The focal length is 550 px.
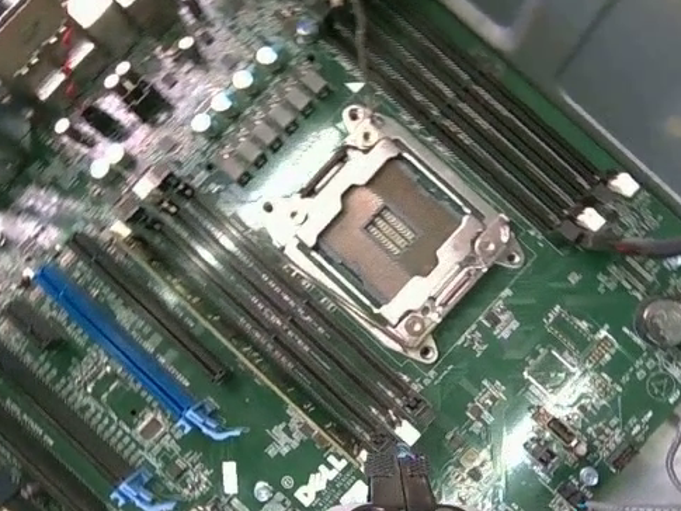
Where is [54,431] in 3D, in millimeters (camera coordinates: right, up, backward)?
(-127, -78, -247)

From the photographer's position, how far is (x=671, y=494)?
0.765 feet

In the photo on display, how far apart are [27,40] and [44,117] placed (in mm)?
33

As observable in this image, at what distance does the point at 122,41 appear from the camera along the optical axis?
0.840ft

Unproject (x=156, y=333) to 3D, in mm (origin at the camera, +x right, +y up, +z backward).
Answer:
(-81, -35, -247)

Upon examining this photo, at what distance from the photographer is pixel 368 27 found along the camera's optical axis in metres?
0.252

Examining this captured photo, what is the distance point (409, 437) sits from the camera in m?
0.217

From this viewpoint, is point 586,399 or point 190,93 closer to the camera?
point 586,399

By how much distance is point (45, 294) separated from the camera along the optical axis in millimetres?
253

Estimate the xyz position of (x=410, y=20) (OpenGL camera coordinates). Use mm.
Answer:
(32, 105, -251)

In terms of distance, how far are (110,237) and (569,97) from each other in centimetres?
21.0

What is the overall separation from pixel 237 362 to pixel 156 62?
141 mm

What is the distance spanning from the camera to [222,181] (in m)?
0.252

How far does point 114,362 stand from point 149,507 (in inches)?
2.53

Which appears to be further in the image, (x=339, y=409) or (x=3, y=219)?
(x=3, y=219)

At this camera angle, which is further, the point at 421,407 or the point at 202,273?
the point at 202,273

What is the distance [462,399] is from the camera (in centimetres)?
23.4

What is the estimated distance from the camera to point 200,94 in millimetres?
257

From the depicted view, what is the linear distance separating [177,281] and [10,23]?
119mm

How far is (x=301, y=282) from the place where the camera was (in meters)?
0.244

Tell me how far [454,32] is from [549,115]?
5.7 cm
